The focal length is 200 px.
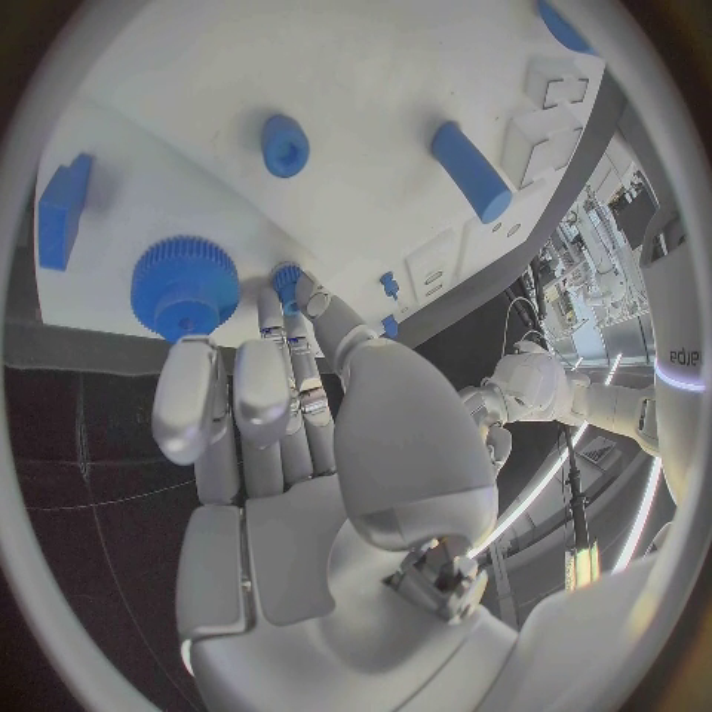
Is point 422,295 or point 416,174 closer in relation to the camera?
point 416,174

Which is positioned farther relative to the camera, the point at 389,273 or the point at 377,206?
the point at 389,273

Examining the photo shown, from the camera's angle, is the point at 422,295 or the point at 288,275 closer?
the point at 288,275

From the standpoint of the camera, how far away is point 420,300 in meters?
0.258

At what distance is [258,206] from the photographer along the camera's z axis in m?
0.065

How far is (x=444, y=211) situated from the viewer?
0.131 m

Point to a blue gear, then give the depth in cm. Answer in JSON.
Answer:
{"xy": [183, 287], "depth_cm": 7.3}

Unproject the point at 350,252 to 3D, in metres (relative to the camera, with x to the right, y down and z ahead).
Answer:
(0.001, -0.051, 0.116)

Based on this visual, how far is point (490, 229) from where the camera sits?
0.539ft

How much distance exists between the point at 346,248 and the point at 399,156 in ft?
0.170

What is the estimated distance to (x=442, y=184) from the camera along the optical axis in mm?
91

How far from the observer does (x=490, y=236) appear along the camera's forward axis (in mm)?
180

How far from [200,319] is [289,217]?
6.3 cm

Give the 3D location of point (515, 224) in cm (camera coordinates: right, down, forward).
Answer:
(20.1, -12.8, 17.3)

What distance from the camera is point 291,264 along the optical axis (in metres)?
0.118

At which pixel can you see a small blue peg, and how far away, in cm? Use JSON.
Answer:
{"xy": [285, 276], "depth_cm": 11.4}

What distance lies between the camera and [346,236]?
10.3 cm

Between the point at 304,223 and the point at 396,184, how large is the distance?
4.7 centimetres

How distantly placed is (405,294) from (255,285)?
0.600ft
